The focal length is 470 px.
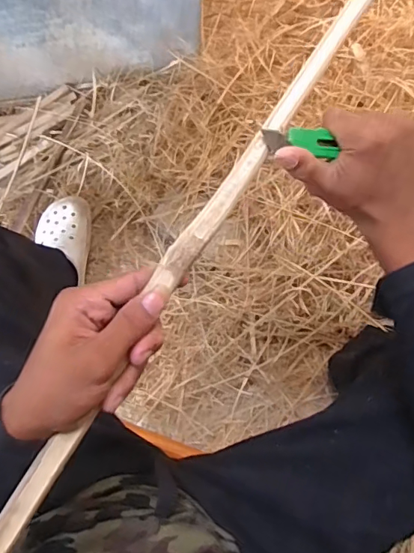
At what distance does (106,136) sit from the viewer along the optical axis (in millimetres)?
928

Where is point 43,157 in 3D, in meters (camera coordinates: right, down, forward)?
(-0.326, -0.237, 0.916)

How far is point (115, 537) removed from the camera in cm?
45.5

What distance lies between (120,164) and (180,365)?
1.326 feet

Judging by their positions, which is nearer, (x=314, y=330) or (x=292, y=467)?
(x=292, y=467)

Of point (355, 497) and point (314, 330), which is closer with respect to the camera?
point (355, 497)

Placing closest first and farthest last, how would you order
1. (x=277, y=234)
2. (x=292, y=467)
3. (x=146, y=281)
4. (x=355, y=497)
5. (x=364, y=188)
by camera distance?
1. (x=146, y=281)
2. (x=364, y=188)
3. (x=355, y=497)
4. (x=292, y=467)
5. (x=277, y=234)

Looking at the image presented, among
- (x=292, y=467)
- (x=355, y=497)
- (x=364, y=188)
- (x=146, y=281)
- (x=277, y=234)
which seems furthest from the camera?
(x=277, y=234)

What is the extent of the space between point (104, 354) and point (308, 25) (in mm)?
924

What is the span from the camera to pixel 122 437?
0.57m

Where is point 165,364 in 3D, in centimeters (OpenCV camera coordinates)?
(-7.5, 15.3, 84.7)

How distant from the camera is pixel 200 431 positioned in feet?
2.78

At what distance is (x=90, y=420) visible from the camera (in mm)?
315

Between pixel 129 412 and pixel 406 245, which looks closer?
pixel 406 245

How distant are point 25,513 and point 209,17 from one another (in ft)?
3.27

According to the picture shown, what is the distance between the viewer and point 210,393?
870 millimetres

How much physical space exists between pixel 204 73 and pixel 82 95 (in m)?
0.25

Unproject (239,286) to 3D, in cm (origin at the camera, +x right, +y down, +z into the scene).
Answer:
(5.5, 1.5, 83.5)

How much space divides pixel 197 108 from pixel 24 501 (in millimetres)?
772

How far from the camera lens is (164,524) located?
1.492 feet

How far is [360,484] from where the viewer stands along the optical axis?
47.8cm

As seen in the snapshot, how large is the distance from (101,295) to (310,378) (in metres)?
0.65

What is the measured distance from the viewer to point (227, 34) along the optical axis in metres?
0.96
